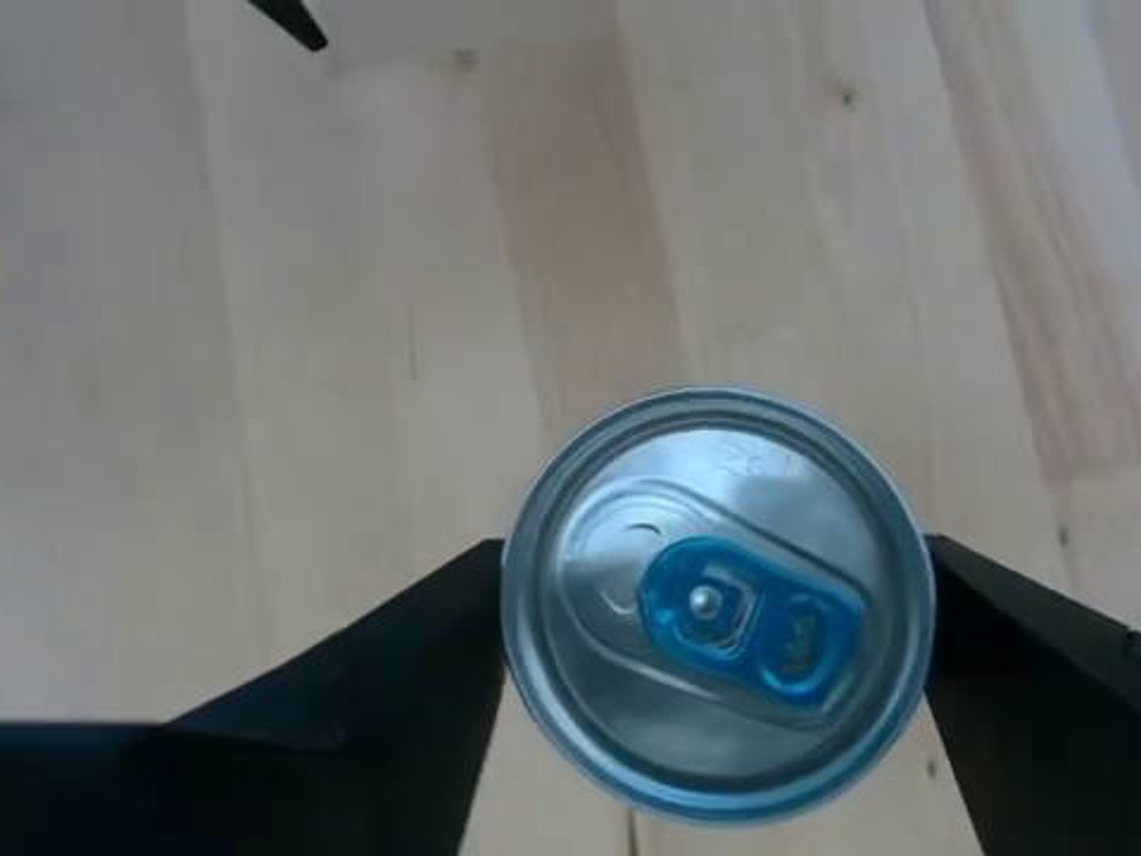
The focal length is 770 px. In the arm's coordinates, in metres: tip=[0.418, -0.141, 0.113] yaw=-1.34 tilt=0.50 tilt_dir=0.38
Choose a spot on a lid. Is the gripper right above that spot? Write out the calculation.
Lid: pixel (719, 624)
Where the gripper would land: (691, 570)
Error right in the picture: about 0.003 m
Error up in the picture: about -0.005 m
Picture right, in the arm's axes = (cos(yaw), sin(yaw)) = (cos(-1.34), sin(-1.34)) = (0.229, -0.973)
Picture up, in the arm's axes = (-sin(yaw), cos(yaw)) = (0.973, 0.229)
Move = error right * picture right + error up * picture up = 0.003 * (0.229, -0.973) + (-0.005) * (0.973, 0.229) = (-0.004, -0.004) m
New position = tip + move = (0.418, -0.141) + (-0.004, -0.004) = (0.414, -0.145) m
Distance to move = sqrt((-0.004)^2 + (-0.004)^2) = 0.006 m
Lined up (within 0.02 m)? 0.006 < 0.02, so yes
